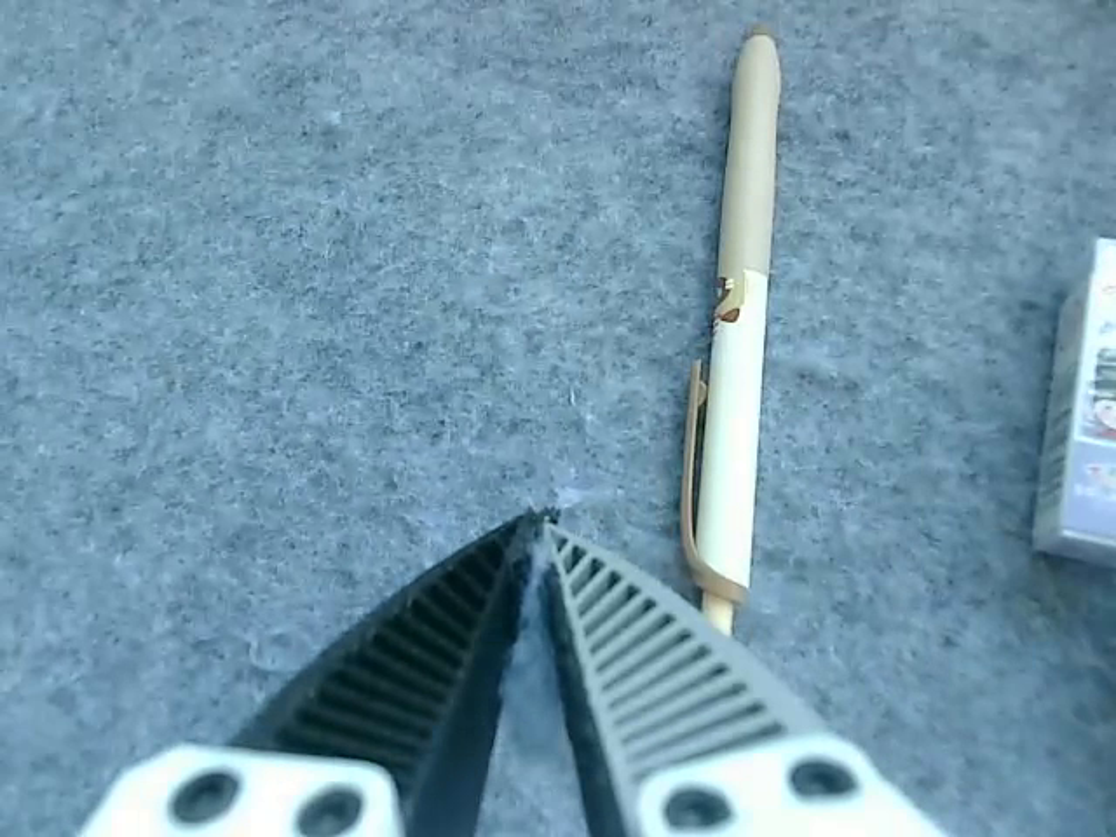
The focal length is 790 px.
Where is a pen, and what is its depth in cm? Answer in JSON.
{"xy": [733, 333], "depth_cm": 16.4}
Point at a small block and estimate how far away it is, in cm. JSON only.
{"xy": [1081, 410], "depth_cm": 14.3}
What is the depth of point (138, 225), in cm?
20.7
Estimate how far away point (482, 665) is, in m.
0.101
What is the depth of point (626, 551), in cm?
16.1
